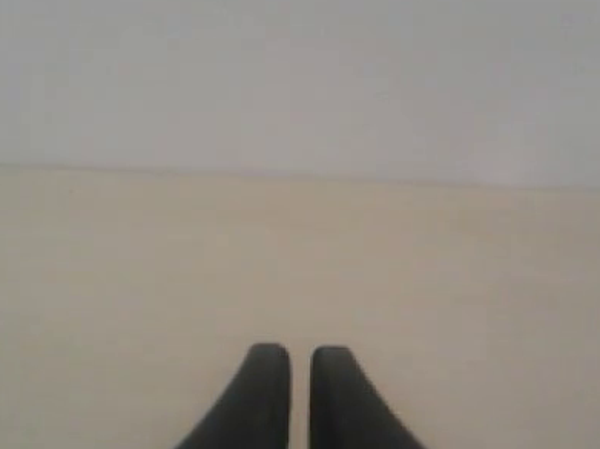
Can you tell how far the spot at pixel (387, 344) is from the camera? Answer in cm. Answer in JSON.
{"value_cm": 46.5}
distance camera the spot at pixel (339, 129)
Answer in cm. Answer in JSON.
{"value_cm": 65.1}
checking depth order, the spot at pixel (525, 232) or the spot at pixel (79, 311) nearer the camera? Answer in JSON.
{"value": "spot at pixel (79, 311)"}
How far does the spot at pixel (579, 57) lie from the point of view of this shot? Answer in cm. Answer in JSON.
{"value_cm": 60.3}
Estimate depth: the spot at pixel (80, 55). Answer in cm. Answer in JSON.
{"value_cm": 63.7}
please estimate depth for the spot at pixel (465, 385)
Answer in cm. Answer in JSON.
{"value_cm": 43.1}
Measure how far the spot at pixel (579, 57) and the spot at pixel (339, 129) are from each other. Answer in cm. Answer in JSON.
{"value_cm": 20.1}
